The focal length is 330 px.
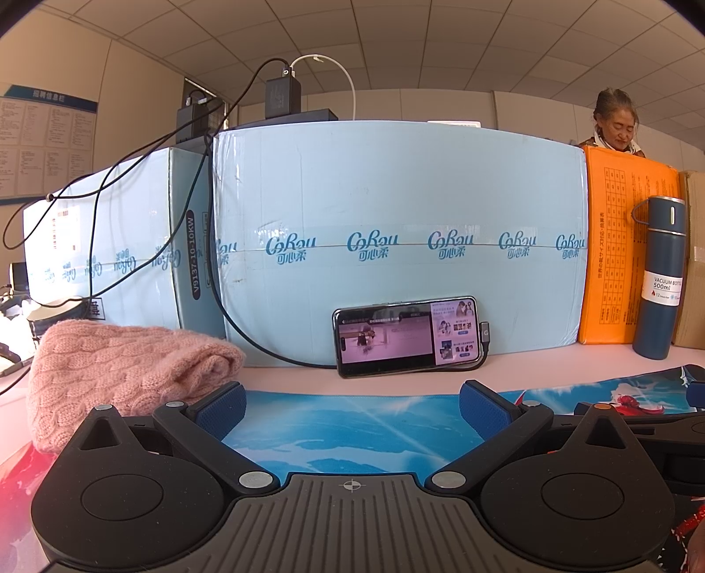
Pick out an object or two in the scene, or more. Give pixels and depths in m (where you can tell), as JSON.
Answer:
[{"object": "phone", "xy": [405, 335], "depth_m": 0.356}, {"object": "blue printed mat", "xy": [353, 440], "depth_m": 0.241}, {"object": "folded pink cable-knit sweater", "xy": [119, 375]}]

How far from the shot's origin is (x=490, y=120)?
3.442 metres

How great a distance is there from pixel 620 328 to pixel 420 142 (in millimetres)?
396

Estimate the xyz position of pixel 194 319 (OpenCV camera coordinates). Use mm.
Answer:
(-212, 21, 402)

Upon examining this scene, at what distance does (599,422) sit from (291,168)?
0.341 metres

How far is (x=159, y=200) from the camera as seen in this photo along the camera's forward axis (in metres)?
0.343

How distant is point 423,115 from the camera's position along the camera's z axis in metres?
3.569

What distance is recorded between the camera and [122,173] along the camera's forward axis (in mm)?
341

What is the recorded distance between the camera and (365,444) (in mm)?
235

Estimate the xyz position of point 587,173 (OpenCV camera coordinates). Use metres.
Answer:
(0.326, -0.182, 0.347)

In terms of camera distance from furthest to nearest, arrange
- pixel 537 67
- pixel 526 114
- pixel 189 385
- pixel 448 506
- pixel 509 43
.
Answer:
pixel 526 114 > pixel 537 67 > pixel 509 43 > pixel 189 385 > pixel 448 506

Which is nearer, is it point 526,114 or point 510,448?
point 510,448

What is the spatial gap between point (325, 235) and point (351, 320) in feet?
0.313

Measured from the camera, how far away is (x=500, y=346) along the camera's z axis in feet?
1.267

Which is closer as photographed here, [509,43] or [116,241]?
[116,241]

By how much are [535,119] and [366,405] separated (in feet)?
14.833

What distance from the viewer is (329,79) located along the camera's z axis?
10.682 ft

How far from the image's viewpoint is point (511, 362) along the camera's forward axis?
36.2 centimetres
